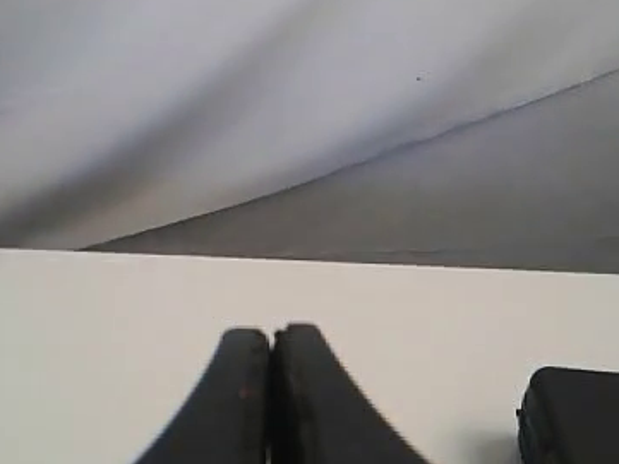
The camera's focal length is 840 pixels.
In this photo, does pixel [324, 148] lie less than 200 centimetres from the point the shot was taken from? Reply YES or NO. YES
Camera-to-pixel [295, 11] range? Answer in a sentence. The distance between the lens and pixel [295, 11] is 83.4 centimetres.
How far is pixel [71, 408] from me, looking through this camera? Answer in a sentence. From the lens, pixel [71, 408] is about 51.8 centimetres away.
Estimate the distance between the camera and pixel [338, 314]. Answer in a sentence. The camera's distance to pixel [338, 314] comes out to 62.2 centimetres.
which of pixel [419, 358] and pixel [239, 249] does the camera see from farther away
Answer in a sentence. Comparing how far pixel [419, 358] and pixel [239, 249] are from the camera, the farther is pixel [239, 249].
